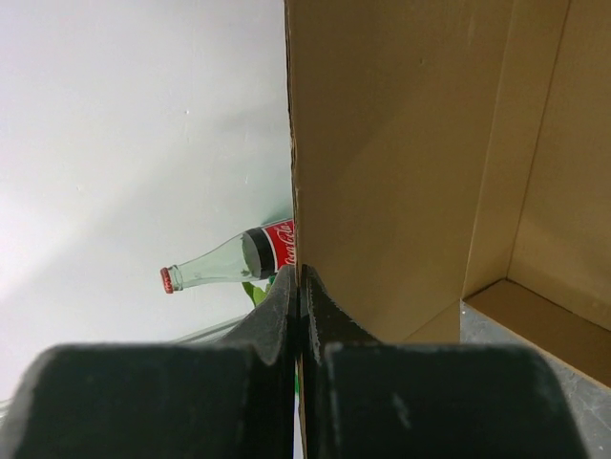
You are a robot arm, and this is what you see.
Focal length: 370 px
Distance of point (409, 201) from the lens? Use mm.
Looks like 212 millimetres.
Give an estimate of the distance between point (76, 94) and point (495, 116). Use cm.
Close to 42 centimetres.
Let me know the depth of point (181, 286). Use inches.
15 inches.
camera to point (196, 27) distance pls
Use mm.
Its depth is about 419 millimetres.
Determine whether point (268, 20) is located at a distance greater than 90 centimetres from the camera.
No
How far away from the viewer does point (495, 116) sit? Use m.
I'd say 0.24 metres.
